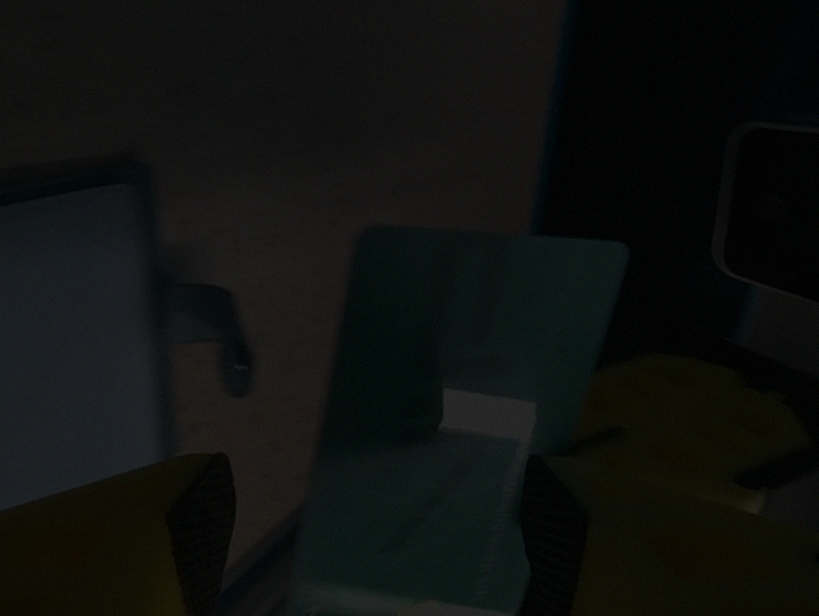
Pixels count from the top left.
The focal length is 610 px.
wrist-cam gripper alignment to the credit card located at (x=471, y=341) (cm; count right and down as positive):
(+1.5, -1.6)
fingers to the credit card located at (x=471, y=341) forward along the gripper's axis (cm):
1.5
